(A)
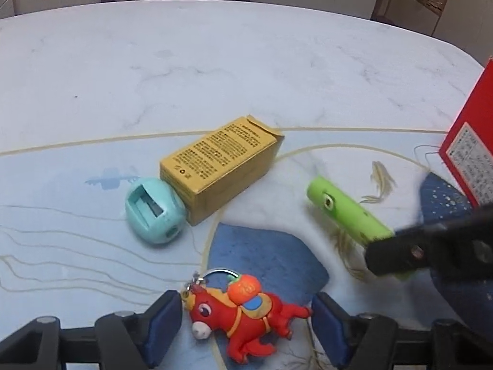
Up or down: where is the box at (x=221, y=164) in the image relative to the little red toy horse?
Up
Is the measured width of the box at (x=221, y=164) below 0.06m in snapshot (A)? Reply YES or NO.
YES
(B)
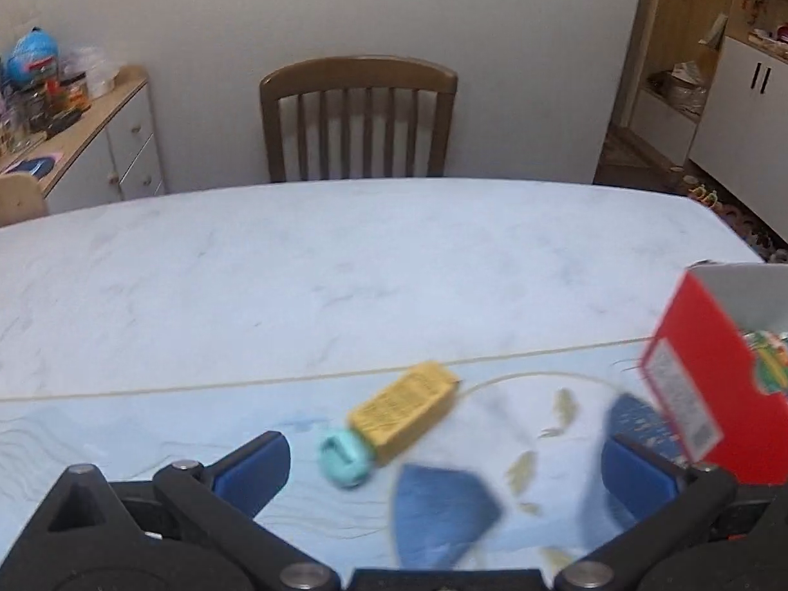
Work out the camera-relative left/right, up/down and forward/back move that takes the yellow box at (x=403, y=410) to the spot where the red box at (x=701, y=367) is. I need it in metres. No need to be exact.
0.21m right, 0.02m up and 0.01m forward
